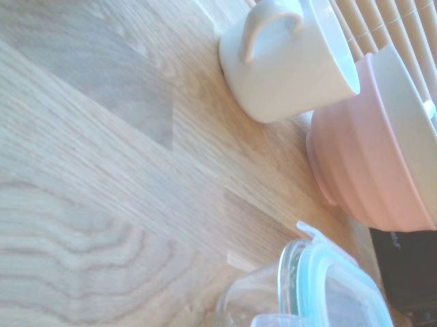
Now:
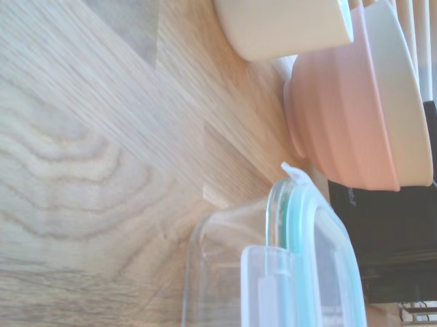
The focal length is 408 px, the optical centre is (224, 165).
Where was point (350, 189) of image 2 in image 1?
[392, 232]
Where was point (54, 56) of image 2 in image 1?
[81, 161]
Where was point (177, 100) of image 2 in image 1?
[195, 175]
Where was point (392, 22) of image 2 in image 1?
[400, 70]
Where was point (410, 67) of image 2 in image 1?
[423, 112]
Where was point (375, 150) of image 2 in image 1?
[401, 194]
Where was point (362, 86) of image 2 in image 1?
[378, 134]
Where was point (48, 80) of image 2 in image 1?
[77, 182]
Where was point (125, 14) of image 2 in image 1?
[142, 109]
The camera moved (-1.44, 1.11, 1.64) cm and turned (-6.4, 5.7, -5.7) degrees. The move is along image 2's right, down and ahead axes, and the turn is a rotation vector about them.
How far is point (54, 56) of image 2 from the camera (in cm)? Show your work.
Same point in image 1: (81, 161)
Lens distortion: small
Corrected for the turn = (81, 161) rotated by (6.4, -5.7, 5.7) degrees = (36, 97)
Disparity in y = 97 − 56 = 41 px
Pixels from centre = 97 − 165 = -68 px
Depth = (focal length × move down − pixels from centre × move ahead) ÷ disparity = (408 × 1.11 − (-68) × 1.64) ÷ 41 = (452.88 − (-111.52)) ÷ 41 = 564.4 ÷ 41 = 13.8 cm
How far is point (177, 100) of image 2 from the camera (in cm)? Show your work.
Same point in image 1: (195, 175)
Lens distortion: small
Corrected for the turn = (195, 175) rotated by (6.4, -5.7, 5.7) degrees = (155, 124)
Disparity in y = 124 − 100 = 24 px
Pixels from centre = 124 − 165 = -41 px
Depth = (focal length × move down − pixels from centre × move ahead) ÷ disparity = (408 × 1.11 − (-41) × 1.64) ÷ 24 = (452.88 − (-67.24)) ÷ 24 = 520.12 ÷ 24 = 21.7 cm
